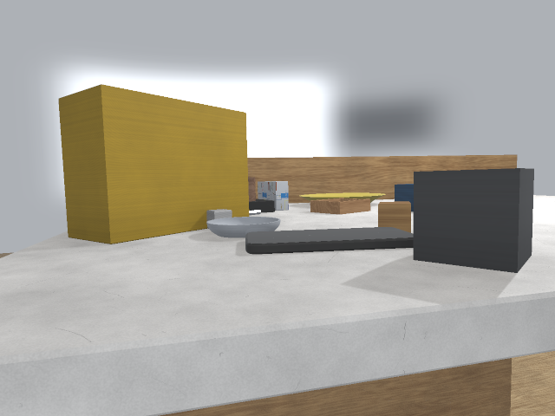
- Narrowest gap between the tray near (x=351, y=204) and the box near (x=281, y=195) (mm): 63 mm
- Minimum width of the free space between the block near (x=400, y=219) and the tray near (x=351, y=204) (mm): 175 mm
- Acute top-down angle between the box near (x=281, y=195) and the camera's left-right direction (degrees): 66 deg
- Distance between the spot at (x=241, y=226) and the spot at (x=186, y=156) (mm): 118 mm
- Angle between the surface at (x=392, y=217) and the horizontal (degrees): 90 deg
